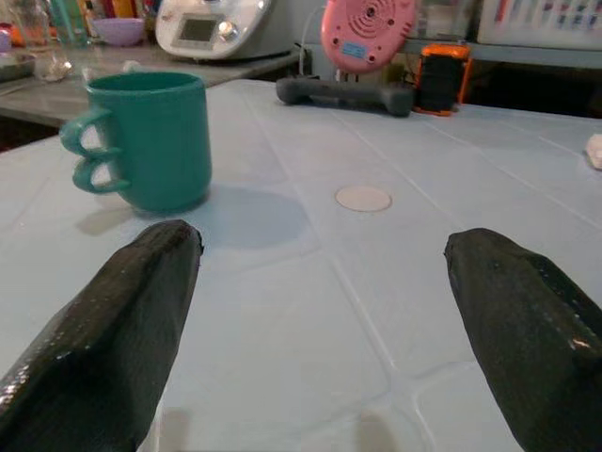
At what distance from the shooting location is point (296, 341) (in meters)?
0.20

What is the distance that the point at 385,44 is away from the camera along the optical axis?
56.8 centimetres

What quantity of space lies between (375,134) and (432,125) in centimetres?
8.8

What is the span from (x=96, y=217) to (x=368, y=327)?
8.85 inches

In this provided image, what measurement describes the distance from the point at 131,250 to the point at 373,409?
0.13 meters

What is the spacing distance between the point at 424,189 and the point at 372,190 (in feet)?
0.15

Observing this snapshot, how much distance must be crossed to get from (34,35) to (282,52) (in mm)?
644

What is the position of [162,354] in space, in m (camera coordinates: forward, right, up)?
(0.075, -0.027, -0.026)

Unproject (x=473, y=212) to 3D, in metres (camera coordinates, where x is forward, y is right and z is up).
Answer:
(0.307, 0.143, 0.009)

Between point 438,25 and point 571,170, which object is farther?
point 438,25

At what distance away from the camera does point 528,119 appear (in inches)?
20.80

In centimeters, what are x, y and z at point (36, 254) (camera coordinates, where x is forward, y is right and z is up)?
(25.7, -17.8, -2.2)

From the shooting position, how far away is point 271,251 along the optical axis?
259 mm

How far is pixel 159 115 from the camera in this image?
246 mm

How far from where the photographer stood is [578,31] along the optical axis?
0.50 meters

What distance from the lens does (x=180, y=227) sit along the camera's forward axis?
8.8 cm

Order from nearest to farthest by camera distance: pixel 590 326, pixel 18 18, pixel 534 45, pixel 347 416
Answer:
pixel 590 326, pixel 347 416, pixel 534 45, pixel 18 18

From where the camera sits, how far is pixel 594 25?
1.604 ft

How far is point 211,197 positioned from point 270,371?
0.599 ft

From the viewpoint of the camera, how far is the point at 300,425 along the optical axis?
0.16 meters

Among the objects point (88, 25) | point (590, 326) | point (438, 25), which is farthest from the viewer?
point (88, 25)

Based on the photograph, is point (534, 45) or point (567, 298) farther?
point (534, 45)

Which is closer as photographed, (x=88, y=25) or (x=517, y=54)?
(x=517, y=54)
